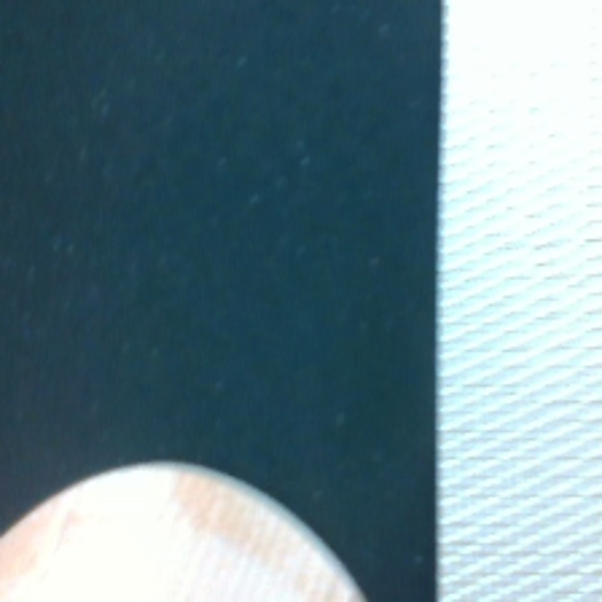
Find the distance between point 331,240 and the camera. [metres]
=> 0.148 m, roughly.
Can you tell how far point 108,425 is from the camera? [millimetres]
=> 150 mm from the camera.
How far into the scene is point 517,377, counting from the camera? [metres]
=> The depth is 0.144 m.
